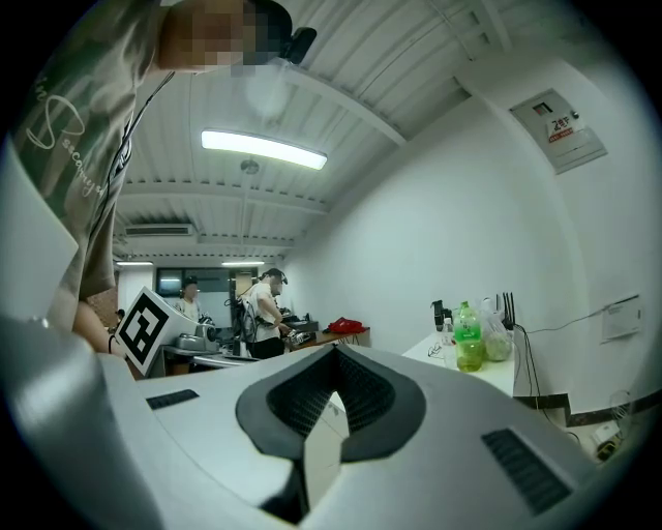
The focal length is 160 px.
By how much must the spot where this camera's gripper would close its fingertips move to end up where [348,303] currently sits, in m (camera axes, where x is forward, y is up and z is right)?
(2.207, -0.483, 0.201)

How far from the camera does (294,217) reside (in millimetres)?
3117

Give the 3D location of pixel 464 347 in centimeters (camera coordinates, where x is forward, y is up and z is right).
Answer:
(47.4, -31.3, 51.4)

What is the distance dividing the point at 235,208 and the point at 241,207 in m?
0.126

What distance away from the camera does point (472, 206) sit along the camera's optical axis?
958 mm

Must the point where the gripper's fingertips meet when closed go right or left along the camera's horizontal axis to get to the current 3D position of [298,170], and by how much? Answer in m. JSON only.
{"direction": "left", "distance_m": 0.496}

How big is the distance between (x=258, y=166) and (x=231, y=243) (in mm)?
2732

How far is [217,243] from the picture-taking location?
10.448 feet

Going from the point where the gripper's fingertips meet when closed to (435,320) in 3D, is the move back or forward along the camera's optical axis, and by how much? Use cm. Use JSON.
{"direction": "forward", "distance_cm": 99.7}

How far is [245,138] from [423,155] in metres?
1.670

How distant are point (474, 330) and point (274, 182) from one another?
8.571 feet

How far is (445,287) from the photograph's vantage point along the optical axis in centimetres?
118.6

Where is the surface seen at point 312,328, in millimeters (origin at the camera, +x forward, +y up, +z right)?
(3051, -1232, -454)

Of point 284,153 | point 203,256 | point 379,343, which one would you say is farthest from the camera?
point 203,256

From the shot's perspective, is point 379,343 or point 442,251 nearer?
point 442,251

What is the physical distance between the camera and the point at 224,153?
1.370 m

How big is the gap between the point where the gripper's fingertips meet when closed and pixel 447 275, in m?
1.438

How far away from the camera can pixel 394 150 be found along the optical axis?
5.034 feet

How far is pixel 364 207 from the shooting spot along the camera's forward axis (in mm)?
1995

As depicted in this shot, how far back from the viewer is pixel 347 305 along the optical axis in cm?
232.8

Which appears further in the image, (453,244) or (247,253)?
(247,253)

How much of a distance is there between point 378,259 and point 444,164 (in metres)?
1.219

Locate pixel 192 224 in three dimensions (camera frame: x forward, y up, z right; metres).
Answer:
(2.476, 0.903, -2.906)

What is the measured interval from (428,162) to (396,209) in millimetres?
592

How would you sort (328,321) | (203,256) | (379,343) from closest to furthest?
1. (379,343)
2. (328,321)
3. (203,256)

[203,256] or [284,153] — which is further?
[203,256]

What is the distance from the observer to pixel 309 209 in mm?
2584
